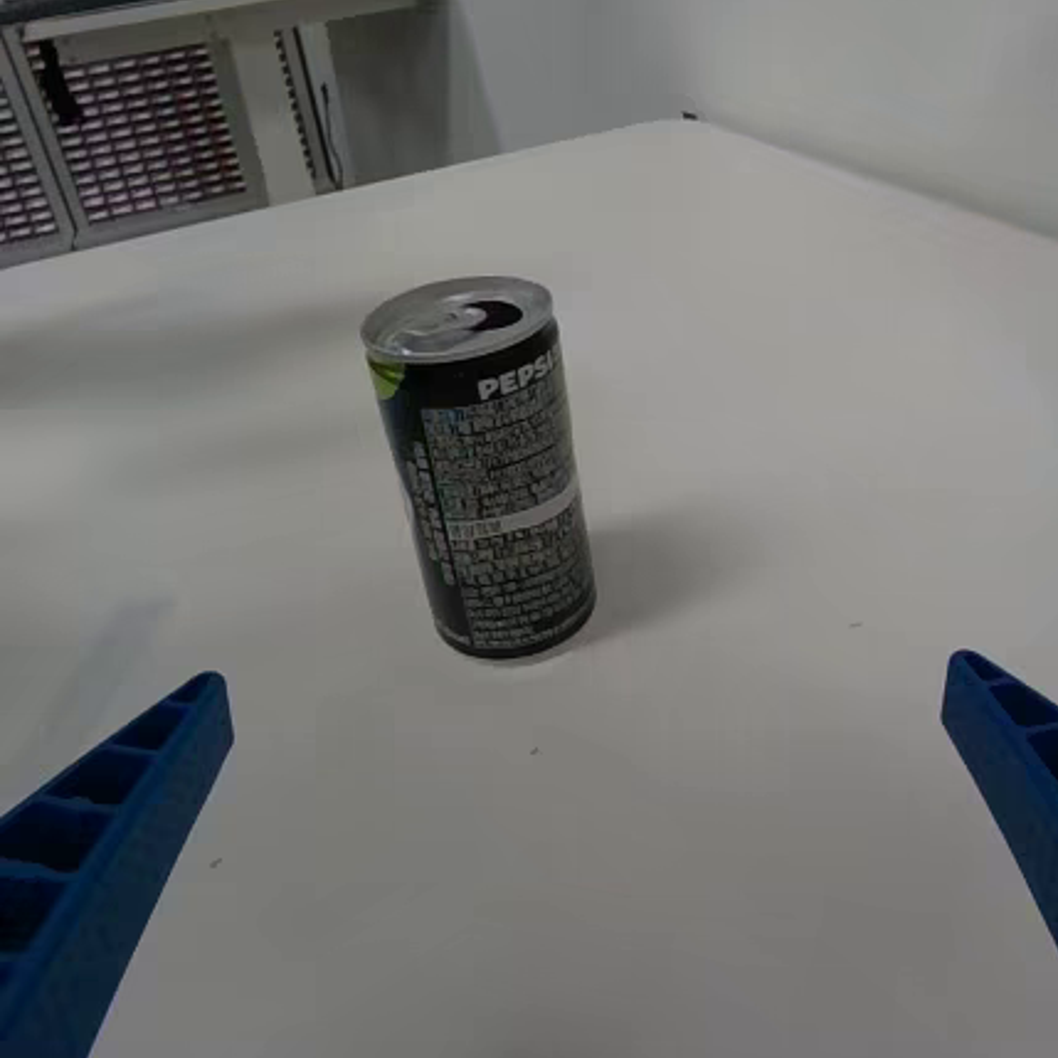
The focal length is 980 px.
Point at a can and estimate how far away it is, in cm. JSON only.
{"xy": [484, 464], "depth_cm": 25.7}
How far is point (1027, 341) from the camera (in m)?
0.43
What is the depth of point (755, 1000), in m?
0.20
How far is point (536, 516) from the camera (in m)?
0.27
